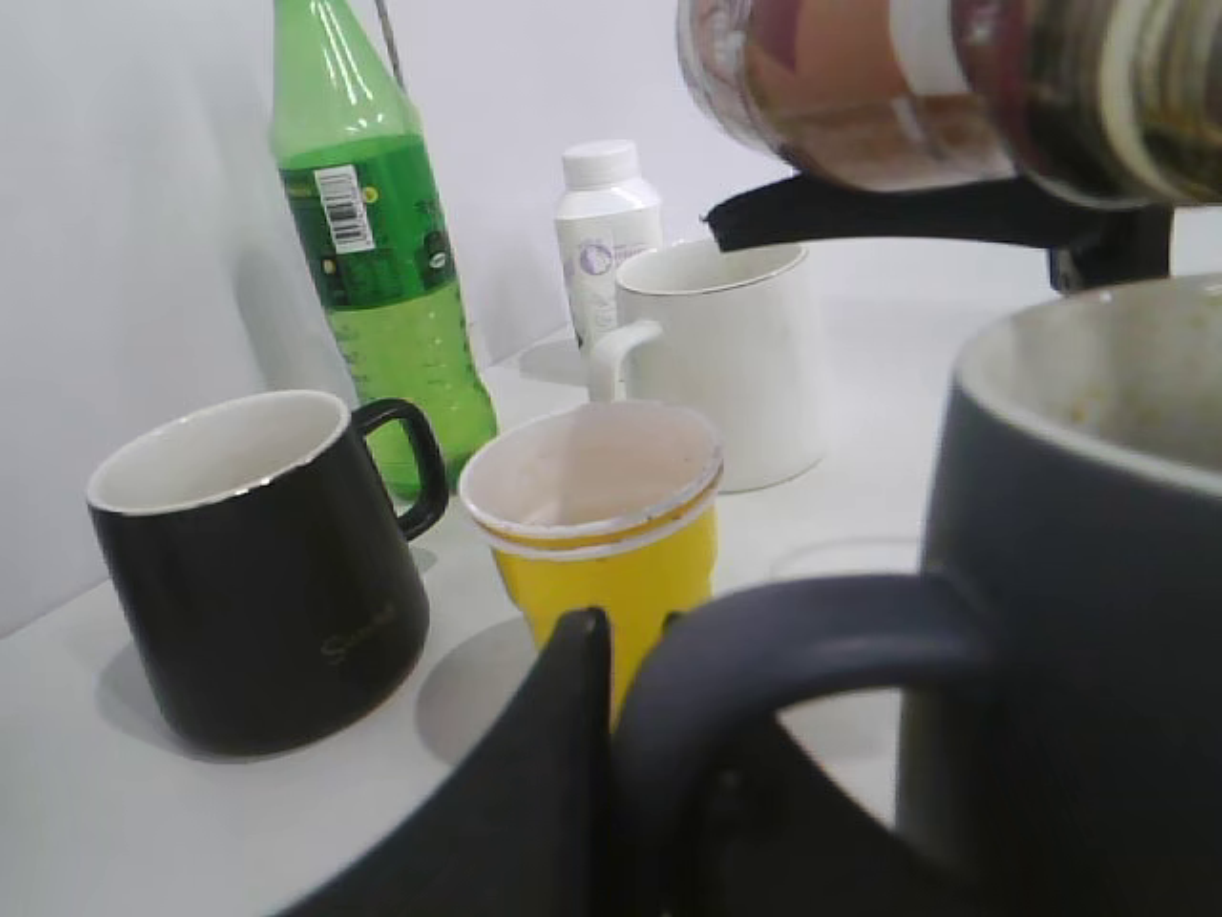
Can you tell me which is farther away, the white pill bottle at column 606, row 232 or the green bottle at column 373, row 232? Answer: white pill bottle
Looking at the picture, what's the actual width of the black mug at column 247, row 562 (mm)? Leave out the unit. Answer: 115
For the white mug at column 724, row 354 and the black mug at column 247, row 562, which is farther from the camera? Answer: white mug
